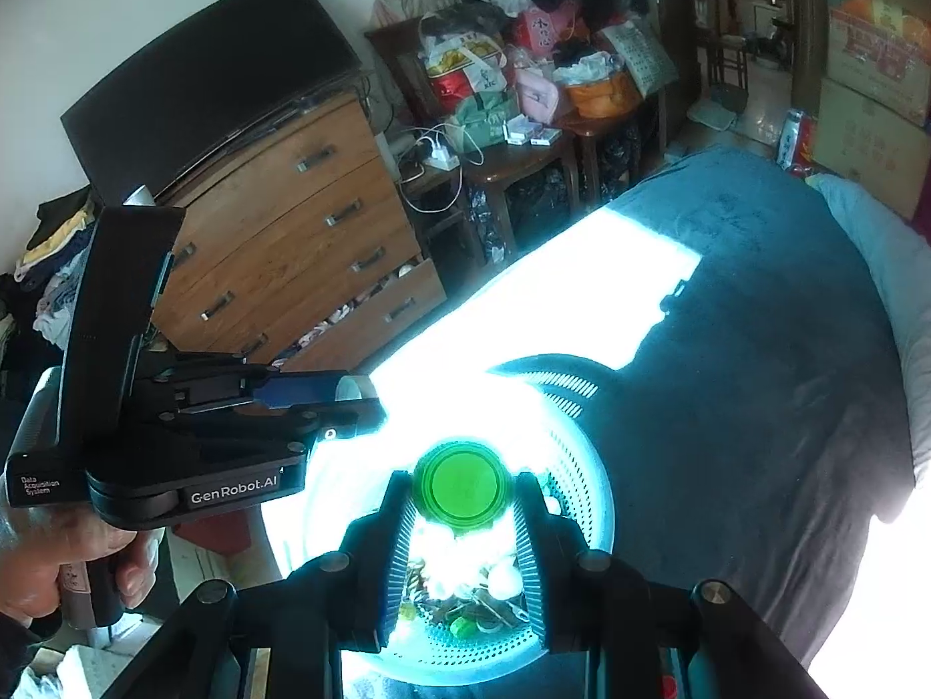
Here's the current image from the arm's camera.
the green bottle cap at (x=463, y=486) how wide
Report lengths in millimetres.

27 millimetres

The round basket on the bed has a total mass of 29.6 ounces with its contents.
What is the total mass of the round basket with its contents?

The basket with its contents has a total mass of 29.6 ounces.

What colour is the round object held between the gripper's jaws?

The round object between the jaws is green.

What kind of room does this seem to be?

It seems to be a cluttered bedroom with a bed in it.

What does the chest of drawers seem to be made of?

The chest of drawers seems to be made of wood.

